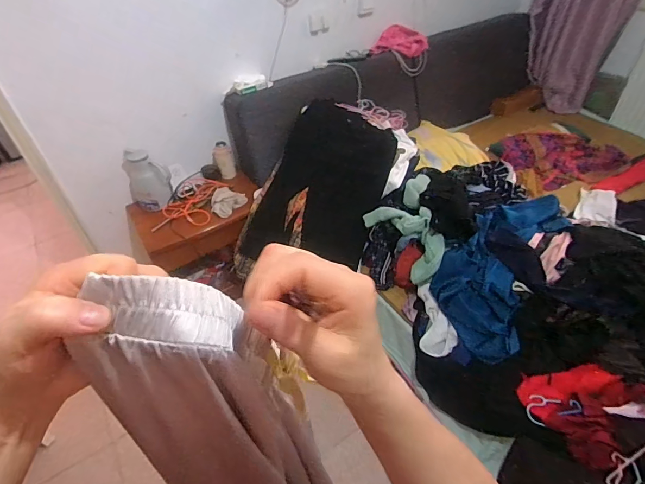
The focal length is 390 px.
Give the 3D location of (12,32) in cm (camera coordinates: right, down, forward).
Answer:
(-100.9, -68.3, 125.4)

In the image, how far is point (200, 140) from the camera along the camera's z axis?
178.5 cm

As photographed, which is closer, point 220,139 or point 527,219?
point 527,219

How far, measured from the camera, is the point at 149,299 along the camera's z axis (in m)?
0.226

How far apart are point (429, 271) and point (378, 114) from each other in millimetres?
820

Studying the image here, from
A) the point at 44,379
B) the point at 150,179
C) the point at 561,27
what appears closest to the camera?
the point at 44,379

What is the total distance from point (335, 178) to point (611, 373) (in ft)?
3.864

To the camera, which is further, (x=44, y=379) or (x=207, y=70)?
(x=207, y=70)

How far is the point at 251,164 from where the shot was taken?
1823mm

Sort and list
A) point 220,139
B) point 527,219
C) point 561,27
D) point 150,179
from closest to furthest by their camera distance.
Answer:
point 527,219, point 150,179, point 220,139, point 561,27

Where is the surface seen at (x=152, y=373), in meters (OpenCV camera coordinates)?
(-0.106, 0.082, 0.241)

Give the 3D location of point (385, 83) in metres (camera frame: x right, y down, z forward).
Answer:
(0.320, -0.802, 1.953)

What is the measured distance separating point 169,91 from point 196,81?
0.406ft

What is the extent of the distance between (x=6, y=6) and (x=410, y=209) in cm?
148.7

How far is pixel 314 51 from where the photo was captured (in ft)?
6.020

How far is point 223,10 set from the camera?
153.9cm

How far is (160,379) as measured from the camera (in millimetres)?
244

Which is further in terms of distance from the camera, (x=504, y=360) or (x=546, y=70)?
(x=546, y=70)

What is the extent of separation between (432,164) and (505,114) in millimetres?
793

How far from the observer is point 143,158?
158.2cm

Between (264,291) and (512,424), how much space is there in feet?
3.764

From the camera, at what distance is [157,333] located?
226 mm

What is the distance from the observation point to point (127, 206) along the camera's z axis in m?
1.736
